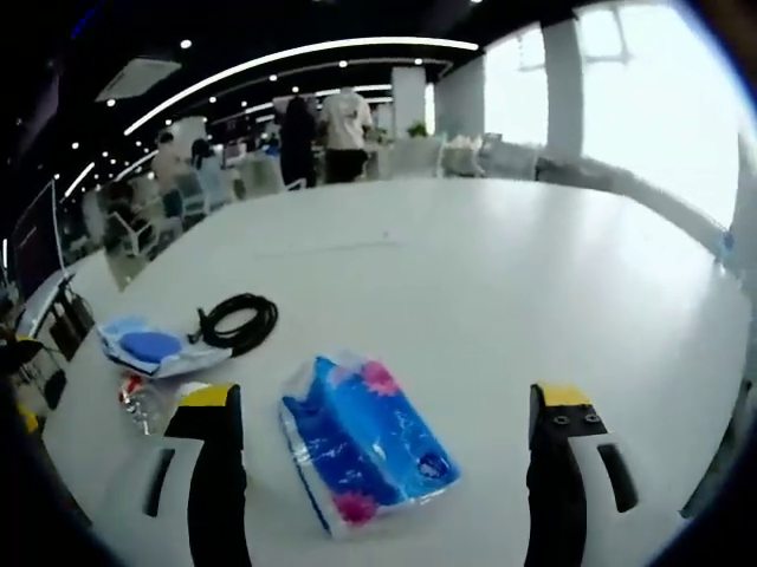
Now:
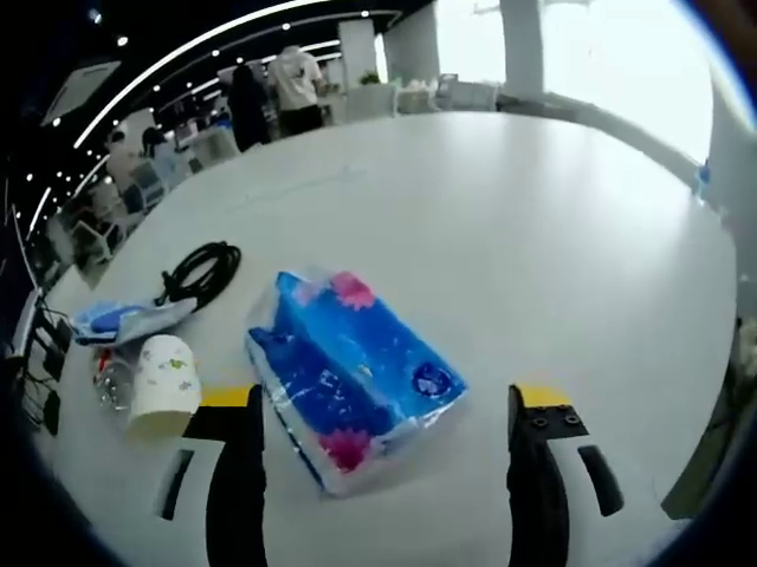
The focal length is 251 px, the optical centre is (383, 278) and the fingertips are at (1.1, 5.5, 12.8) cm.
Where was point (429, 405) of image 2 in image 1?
[428, 489]
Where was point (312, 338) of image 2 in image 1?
[339, 416]
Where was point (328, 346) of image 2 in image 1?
[351, 425]
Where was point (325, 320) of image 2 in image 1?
[352, 402]
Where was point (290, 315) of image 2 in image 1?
[322, 393]
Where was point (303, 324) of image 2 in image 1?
[332, 402]
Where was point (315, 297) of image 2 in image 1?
[345, 380]
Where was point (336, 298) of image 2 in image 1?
[363, 383]
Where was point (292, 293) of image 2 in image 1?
[327, 375]
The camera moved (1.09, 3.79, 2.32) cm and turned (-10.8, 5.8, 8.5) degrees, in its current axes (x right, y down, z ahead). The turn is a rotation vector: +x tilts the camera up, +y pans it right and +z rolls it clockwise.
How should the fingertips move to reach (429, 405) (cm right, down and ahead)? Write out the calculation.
Match in image 1: (428, 489)
Lens distortion: too large to triangulate
Depth by eye ≈ 10.7 cm
Right of the camera ≈ 2.2 cm
Down from the camera ≈ 6.1 cm
From the fingertips = (right, down, depth) - fingertips = (2.2, 6.1, 10.7) - (1.1, 5.5, 12.8) = (1.1, 0.6, -2.1) cm
Between the fingers? yes
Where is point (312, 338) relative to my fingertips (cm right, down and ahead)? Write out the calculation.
Match in image 1: (339, 416)
Lens distortion: too large to triangulate
Depth by eye ≈ 13.8 cm
Right of the camera ≈ -4.1 cm
Down from the camera ≈ 3.4 cm
From the fingertips = (right, down, depth) - fingertips = (-4.1, 3.4, 13.8) - (1.1, 5.5, 12.8) = (-5.2, -2.1, 1.0) cm
Between the fingers? no
